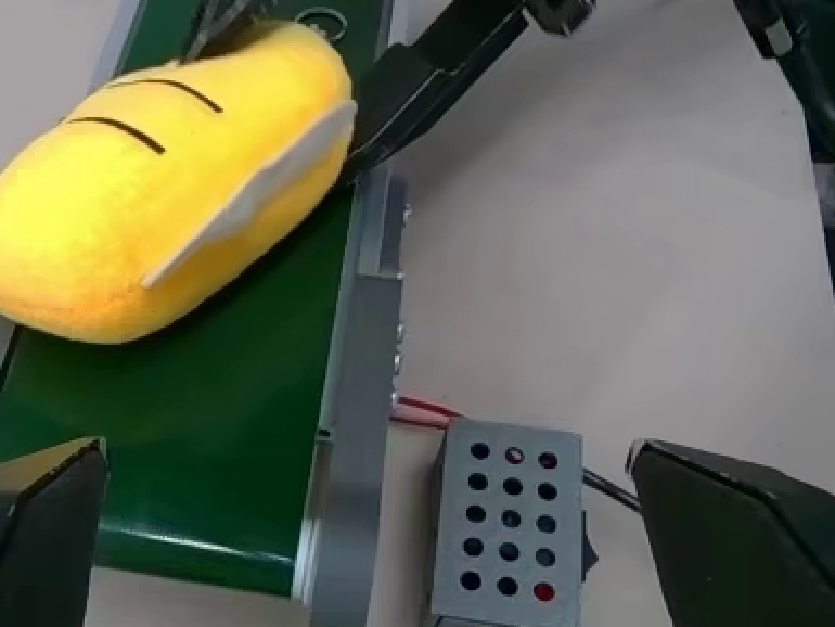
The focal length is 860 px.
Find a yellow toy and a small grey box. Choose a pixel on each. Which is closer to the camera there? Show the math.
Yellow toy: pixel (187, 168), depth ≈ 19.0 cm
Small grey box: pixel (508, 519), depth ≈ 24.1 cm
Comparison: 19.0 < 24.1
Closer: yellow toy
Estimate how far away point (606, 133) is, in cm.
34.5
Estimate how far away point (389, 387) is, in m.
0.21
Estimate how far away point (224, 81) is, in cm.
20.2
